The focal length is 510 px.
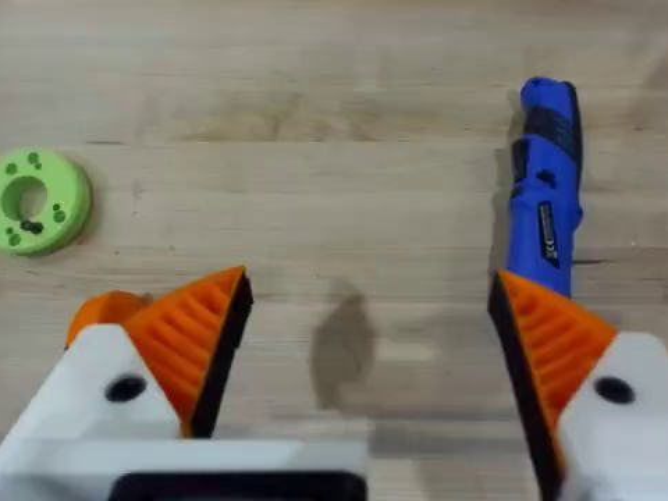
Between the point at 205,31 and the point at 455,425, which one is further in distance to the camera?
the point at 205,31

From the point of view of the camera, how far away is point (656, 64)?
428 millimetres

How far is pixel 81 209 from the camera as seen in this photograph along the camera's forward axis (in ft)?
1.397

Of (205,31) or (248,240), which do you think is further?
(205,31)

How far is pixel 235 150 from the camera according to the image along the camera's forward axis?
1.447 ft

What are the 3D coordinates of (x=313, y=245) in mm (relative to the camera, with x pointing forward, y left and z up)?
(421, 16, 4)

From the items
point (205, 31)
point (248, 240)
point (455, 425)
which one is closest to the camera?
point (455, 425)

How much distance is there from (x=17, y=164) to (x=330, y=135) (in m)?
0.258

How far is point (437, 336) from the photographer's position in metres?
0.401

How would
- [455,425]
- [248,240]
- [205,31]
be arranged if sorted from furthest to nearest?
1. [205,31]
2. [248,240]
3. [455,425]

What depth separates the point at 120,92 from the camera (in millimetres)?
459

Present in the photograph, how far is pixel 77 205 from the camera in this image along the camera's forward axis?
1.383 feet

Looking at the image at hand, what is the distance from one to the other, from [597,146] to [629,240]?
0.083 meters

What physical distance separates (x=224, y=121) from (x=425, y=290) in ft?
0.738

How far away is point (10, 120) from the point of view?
0.461 m

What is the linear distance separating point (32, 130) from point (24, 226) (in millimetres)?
101

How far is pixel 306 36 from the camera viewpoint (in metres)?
0.457

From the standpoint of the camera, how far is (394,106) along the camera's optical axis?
1.439 ft

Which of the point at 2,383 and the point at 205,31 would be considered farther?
the point at 205,31

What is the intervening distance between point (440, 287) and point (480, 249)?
0.046 metres

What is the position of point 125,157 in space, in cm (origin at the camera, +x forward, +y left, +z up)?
(44.7, 17.9, 8.0)

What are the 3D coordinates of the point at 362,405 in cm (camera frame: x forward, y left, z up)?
(39.6, -2.2, -12.0)

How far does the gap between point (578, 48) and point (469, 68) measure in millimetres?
98
